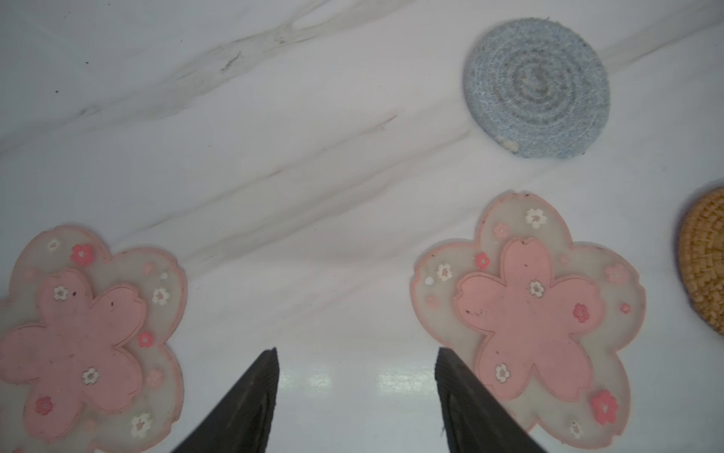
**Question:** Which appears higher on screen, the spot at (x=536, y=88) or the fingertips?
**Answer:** In the picture, the spot at (x=536, y=88) appears higher than the fingertips.

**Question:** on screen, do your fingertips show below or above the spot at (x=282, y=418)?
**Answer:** In the image, the fingertips are above the spot at (x=282, y=418).

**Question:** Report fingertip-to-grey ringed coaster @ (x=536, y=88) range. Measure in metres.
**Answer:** About 0.222m from the grey ringed coaster.

